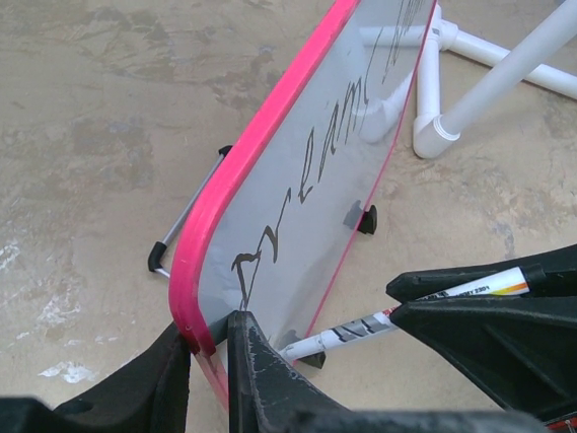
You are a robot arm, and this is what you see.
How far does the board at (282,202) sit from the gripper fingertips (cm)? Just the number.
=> 4.8
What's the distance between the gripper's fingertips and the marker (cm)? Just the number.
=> 12.1
